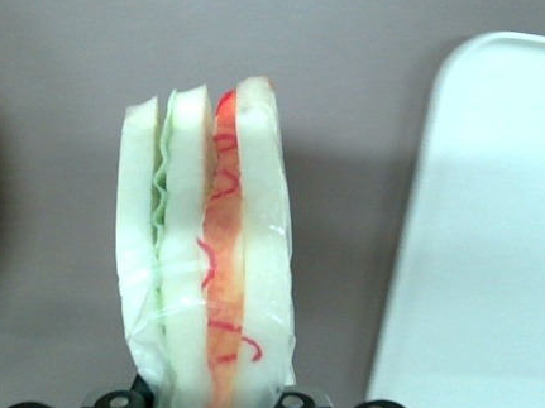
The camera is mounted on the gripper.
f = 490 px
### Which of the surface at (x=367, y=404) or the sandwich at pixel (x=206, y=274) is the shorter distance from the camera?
The surface at (x=367, y=404).

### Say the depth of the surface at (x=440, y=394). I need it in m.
0.333 m.

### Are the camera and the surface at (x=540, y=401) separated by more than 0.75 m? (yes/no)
No.

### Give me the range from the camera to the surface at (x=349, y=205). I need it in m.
0.304 m.

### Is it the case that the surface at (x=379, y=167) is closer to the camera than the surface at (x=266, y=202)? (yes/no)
No.

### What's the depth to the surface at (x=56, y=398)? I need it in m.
0.338 m.

